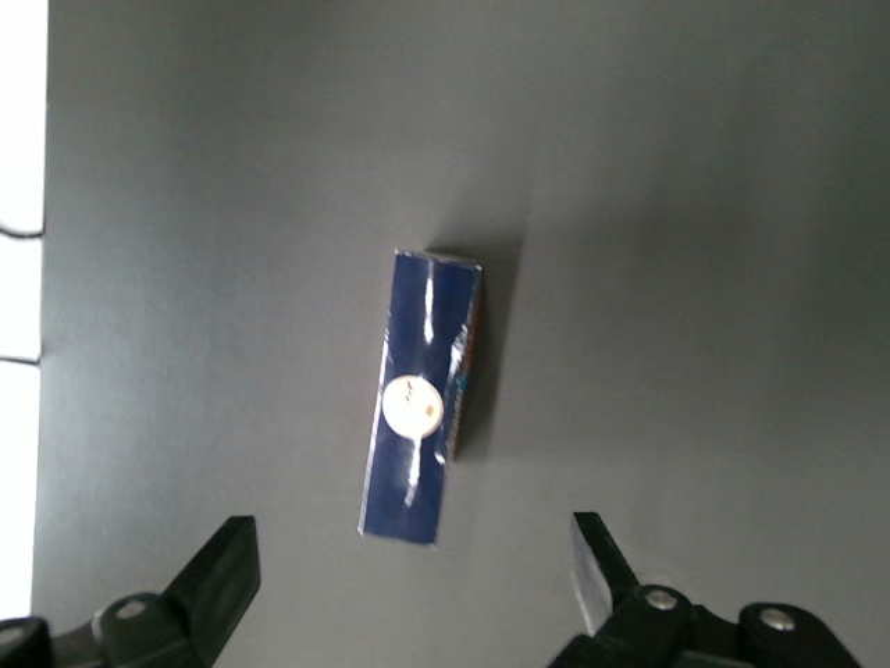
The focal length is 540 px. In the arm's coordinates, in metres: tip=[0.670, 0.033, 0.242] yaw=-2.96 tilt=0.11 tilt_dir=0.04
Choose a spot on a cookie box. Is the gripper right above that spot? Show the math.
Cookie box: pixel (420, 397)
Spot straight below the gripper: (447, 414)
Gap right in the image ≈ -0.013 m
Gap up in the image ≈ 0.009 m
Image right, in the arm's axes = (cos(yaw), sin(yaw)) = (cos(-2.96), sin(-2.96)) = (-0.984, -0.181)
Image up, in the arm's axes = (-sin(yaw), cos(yaw)) = (0.181, -0.984)
Move = gap right × image right + gap up × image up = -0.013 × (-0.984, -0.181) + 0.009 × (0.181, -0.984) = (0.014, -0.007) m
New position = tip + move = (0.670, 0.033) + (0.014, -0.007) = (0.684, 0.026) m
Distance to move = √(0.014² + (-0.007)²) = 0.016 m
Lined up (within 0.02 m)? 0.016 < 0.02, so yes
